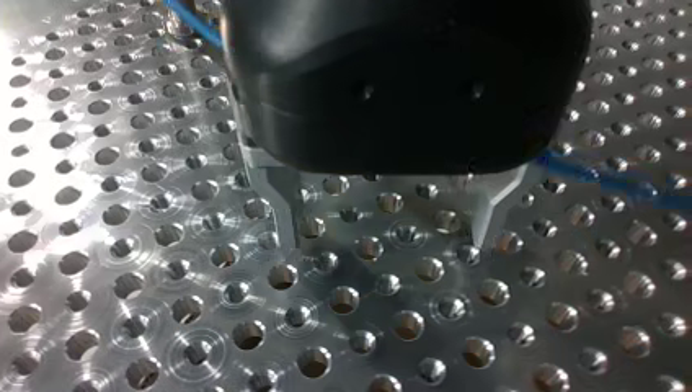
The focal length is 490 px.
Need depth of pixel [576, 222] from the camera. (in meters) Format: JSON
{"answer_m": 0.166}

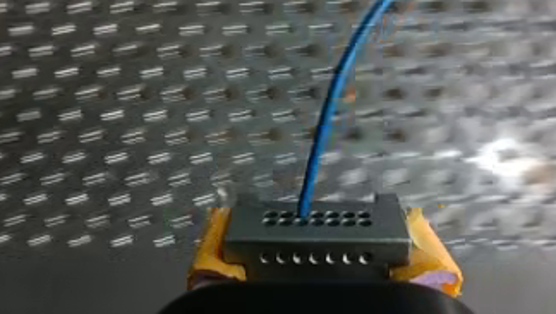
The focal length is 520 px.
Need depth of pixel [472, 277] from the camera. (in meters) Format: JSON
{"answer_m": 0.237}

